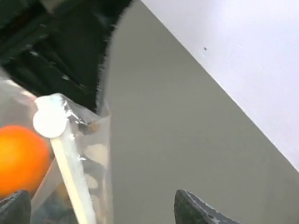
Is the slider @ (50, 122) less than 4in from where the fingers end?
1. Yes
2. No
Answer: 1
